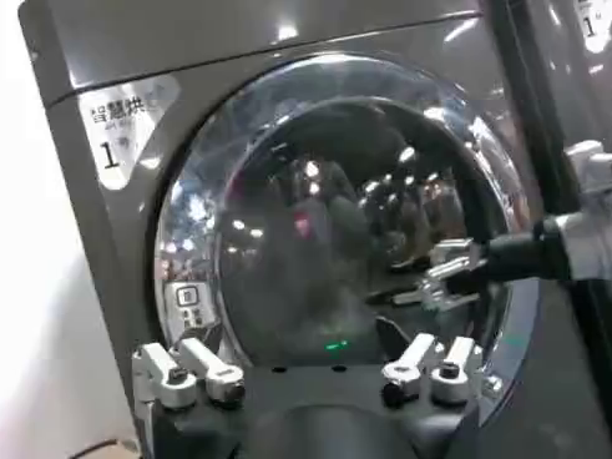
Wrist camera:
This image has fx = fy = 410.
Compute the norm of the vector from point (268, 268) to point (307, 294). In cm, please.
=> About 6.2 cm.
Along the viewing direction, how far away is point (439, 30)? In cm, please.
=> About 61.5 cm.
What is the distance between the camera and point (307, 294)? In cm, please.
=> About 53.8 cm.
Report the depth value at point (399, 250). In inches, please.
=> About 22.3 in.
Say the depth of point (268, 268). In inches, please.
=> About 20.7 in.
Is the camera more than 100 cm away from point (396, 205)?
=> Nope.
